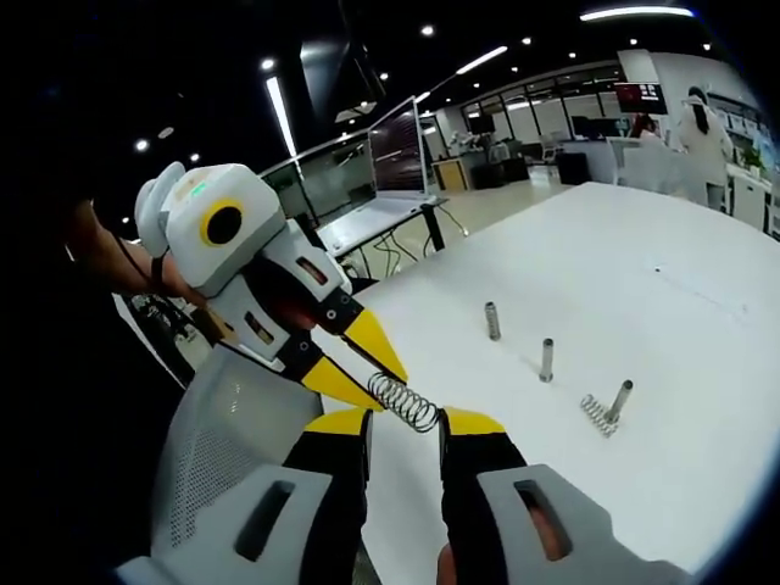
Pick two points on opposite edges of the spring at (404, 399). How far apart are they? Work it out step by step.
True size ≈ 1.6 cm
Opposite edges: (394, 414), (411, 389)
Size in the image = sqrt((411 - 394)^2 + (414 - 389)^2) = 30 px
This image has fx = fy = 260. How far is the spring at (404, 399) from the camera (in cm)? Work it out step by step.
Depth = focal length * true size / size in the image = 260 * 1.6 / 30 = 13.9 cm
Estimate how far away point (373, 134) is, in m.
0.679
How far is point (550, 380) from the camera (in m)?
0.246
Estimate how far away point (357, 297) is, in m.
0.605
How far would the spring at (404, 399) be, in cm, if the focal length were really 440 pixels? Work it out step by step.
Depth = focal length * true size / size in the image = 440 * 1.6 / 30 = 23.5 cm
